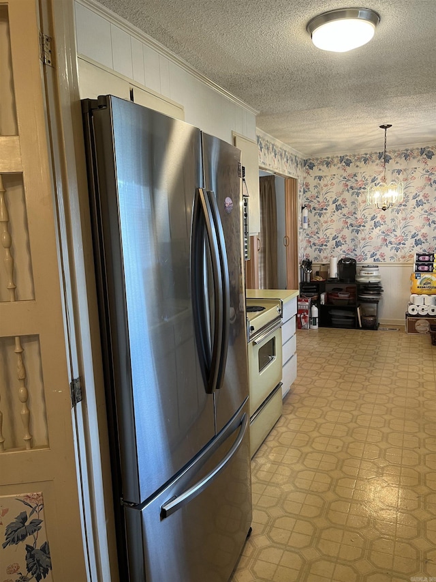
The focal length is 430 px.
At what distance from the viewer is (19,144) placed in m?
1.05

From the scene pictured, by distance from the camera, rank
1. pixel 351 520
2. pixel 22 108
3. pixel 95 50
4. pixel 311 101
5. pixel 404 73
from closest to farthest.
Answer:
pixel 22 108 < pixel 95 50 < pixel 351 520 < pixel 404 73 < pixel 311 101

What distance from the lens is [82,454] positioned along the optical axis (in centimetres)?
120

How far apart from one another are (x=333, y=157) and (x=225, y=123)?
362 centimetres

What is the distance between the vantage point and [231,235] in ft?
5.79

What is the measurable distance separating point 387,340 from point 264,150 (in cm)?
271

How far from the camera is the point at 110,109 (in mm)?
1138

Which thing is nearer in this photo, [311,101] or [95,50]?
[95,50]

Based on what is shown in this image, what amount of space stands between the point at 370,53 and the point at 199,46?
2.93 feet

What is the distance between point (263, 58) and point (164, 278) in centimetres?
161

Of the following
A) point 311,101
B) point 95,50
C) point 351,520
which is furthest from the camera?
point 311,101

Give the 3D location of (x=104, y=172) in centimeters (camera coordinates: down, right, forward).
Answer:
(-32, -30, 116)

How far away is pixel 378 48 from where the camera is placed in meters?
2.21

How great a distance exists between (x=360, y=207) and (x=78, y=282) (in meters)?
5.54

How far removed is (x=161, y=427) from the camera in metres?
1.33

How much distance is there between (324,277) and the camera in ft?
21.0

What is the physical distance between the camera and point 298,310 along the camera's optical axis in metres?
6.05

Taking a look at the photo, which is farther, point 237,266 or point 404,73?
point 404,73

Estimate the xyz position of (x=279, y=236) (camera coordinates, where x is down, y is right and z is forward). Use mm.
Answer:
(-773, 875, 6160)

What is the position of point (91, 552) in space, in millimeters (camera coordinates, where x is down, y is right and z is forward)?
(747, -362, 1242)

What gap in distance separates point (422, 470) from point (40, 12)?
2808mm

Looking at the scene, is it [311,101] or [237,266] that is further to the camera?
[311,101]

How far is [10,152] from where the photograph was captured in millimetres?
1053
